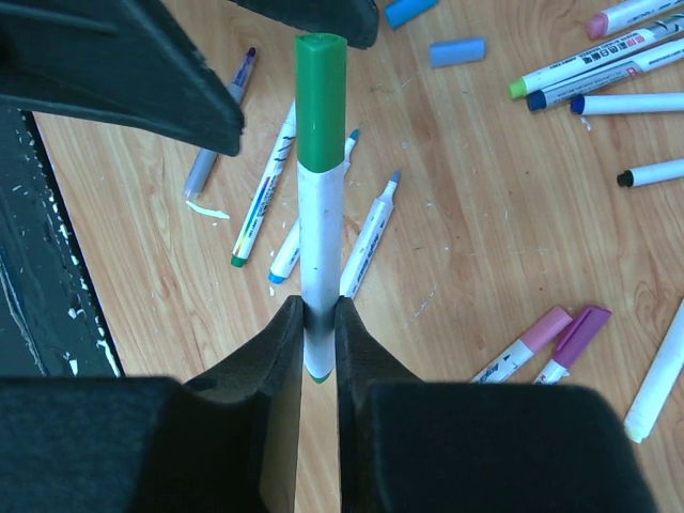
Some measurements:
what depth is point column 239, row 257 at 27.6 centimeters
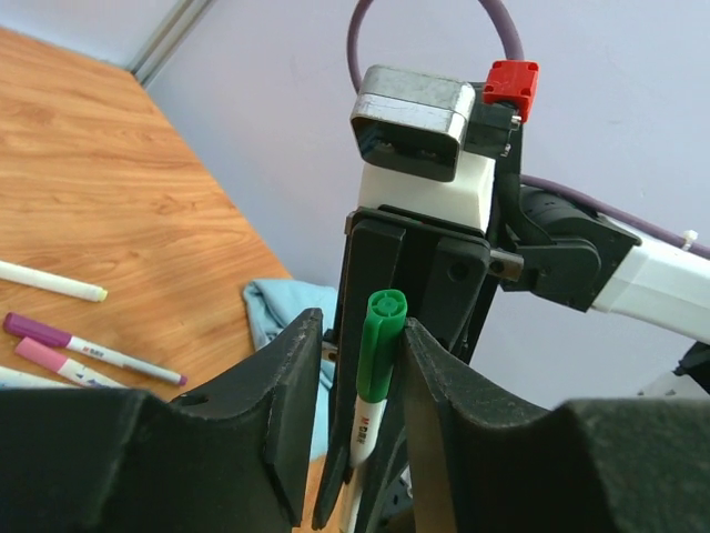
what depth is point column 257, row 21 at 70.0 centimeters
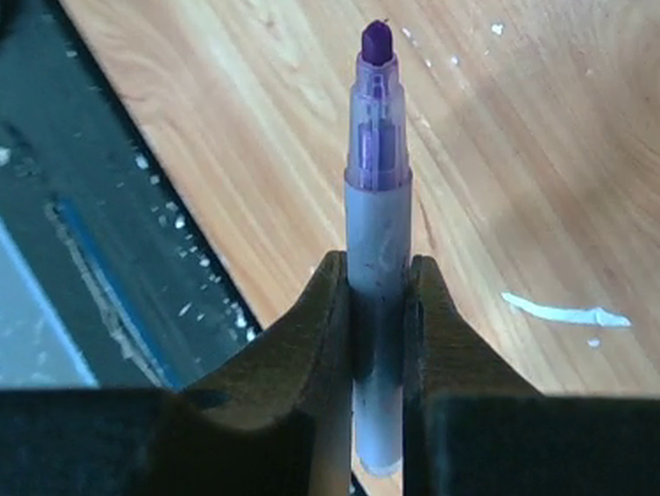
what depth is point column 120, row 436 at 3.5 centimeters
